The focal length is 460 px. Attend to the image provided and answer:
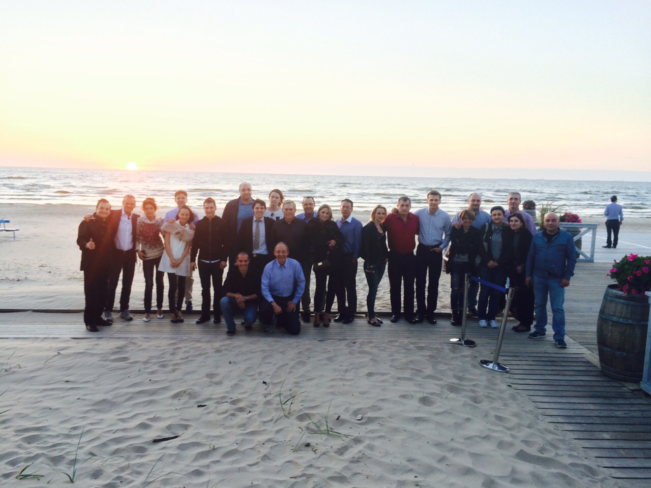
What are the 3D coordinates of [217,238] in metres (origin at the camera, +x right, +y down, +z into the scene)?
(-1.48, -0.08, 6.32)

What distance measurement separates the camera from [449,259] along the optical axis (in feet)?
21.0

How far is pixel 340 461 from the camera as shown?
11.0ft

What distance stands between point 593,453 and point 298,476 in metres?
2.28

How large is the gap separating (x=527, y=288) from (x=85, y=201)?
106ft

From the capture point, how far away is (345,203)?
6375 millimetres

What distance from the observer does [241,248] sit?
641cm

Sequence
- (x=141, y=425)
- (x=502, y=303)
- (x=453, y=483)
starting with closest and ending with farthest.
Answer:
(x=453, y=483) < (x=141, y=425) < (x=502, y=303)

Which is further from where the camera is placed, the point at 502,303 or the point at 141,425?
the point at 502,303

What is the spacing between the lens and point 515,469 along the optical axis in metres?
3.29

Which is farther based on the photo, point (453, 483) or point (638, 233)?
point (638, 233)

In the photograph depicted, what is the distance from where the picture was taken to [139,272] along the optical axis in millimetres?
10625

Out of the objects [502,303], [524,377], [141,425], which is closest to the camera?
[141,425]

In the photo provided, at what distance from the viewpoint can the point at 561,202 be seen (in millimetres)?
46406

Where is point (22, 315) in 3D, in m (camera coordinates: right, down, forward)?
(-4.46, 1.05, 6.74)

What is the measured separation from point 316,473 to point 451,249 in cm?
394

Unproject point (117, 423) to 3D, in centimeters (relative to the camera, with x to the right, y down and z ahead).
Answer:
(-174, 150, 383)

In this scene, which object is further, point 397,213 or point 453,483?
point 397,213

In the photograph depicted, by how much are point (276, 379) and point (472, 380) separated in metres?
2.02

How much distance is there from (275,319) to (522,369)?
316 cm

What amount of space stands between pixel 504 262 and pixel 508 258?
86 mm

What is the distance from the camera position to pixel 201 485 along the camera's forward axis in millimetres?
3070

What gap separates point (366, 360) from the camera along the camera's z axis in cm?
520
